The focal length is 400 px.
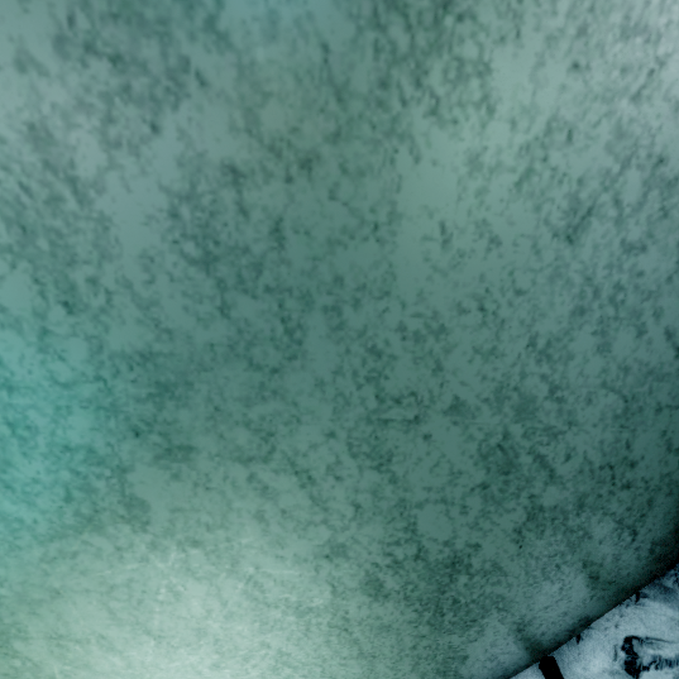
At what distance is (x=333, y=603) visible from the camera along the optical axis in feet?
2.60

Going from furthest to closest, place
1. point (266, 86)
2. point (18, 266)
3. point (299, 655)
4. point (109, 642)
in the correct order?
point (299, 655) → point (109, 642) → point (18, 266) → point (266, 86)

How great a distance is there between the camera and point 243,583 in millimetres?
753

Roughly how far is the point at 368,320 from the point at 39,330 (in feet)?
1.48

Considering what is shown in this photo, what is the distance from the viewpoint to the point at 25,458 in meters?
0.62

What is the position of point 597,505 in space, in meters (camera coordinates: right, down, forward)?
(0.50, 0.32, 0.76)

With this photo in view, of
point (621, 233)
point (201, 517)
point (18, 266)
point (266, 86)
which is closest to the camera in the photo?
point (266, 86)

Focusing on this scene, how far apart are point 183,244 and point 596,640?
115 cm

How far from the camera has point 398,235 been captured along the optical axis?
55cm

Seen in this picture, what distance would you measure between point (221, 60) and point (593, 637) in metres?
1.27

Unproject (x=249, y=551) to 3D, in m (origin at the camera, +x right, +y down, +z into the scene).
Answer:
(-0.16, 0.38, 0.73)

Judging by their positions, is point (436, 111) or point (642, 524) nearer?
point (436, 111)

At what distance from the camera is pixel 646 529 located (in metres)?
0.80

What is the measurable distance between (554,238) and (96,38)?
612 mm

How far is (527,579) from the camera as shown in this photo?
820 mm

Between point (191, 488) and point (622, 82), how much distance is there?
0.85 metres

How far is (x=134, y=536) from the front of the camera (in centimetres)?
69

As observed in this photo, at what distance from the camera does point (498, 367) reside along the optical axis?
0.64 m

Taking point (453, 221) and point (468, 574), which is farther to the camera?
point (468, 574)

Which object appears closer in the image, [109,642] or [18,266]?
[18,266]

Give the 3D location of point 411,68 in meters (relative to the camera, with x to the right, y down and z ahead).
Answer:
(0.09, -0.32, 0.49)

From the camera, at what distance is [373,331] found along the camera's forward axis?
1.97 feet

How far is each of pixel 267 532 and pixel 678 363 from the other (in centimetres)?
76
